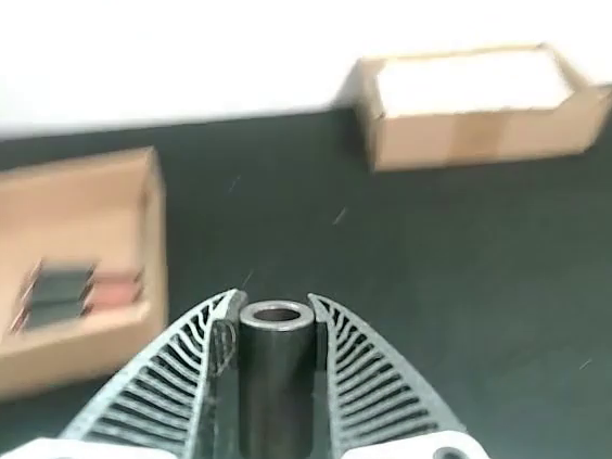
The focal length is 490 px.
[request] Tell me which of the sleeve at column 276, row 384 and the spot at column 353, row 126 is more distant from the lens.
[reply] the spot at column 353, row 126
[request] I'd like to know the distance between the sleeve at column 276, row 384 and the spot at column 367, row 3.
[reply] ~50.3 cm
[request] How far from the camera would you say the spot at column 367, row 3 is?
[reply] ~53.2 cm
[request] If you measured straight from the spot at column 333, row 139 to the spot at column 343, row 431 with a ruler, what would you get?
[reply] ~45.7 cm
[request] Tell me which of the spot at column 333, row 139 and the spot at column 343, row 431 is more distant from the lens.
[reply] the spot at column 333, row 139
[request] what is distance of the spot at column 43, row 455 to the camera
[reply] ~7.3 cm
